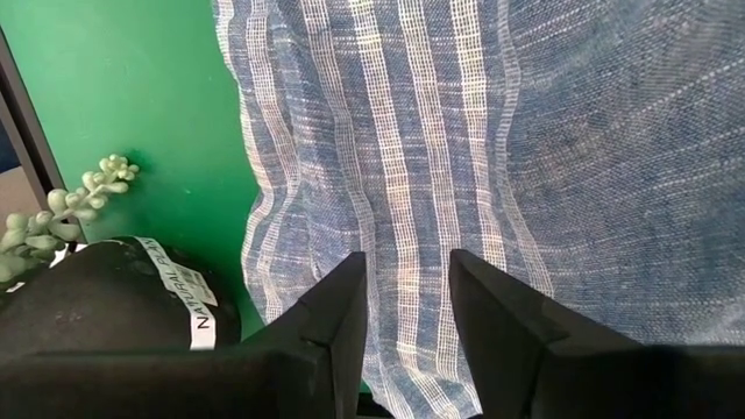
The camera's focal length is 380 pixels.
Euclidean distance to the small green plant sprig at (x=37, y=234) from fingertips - 16.8 centimeters
